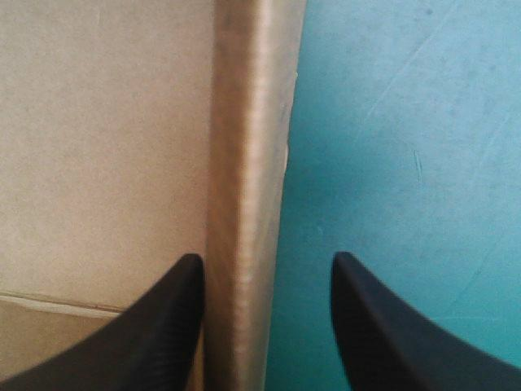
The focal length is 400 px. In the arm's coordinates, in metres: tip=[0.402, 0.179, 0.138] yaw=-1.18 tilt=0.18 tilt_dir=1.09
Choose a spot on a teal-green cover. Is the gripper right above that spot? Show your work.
Teal-green cover: pixel (404, 174)
Going straight down, the gripper lands at: (276, 226)
Offset right in the picture ≈ 0.050 m
Offset up in the picture ≈ 0.026 m
Picture right, in the arm's axes = (cos(yaw), sin(yaw)) = (cos(-1.18), sin(-1.18)) = (0.381, -0.925)
Picture up, in the arm's axes = (-sin(yaw), cos(yaw)) = (0.925, 0.381)
Move = offset right · picture right + offset up · picture up = 0.050 · (0.381, -0.925) + 0.026 · (0.925, 0.381) = (0.043, -0.036) m
Target = tip + move = (0.402, 0.179) + (0.043, -0.036) = (0.445, 0.143) m
Length of the move = √(0.043² + (-0.036)²) = 0.056 m
Lined up (within 0.02 m)? 0.056 ≥ 0.02, so no
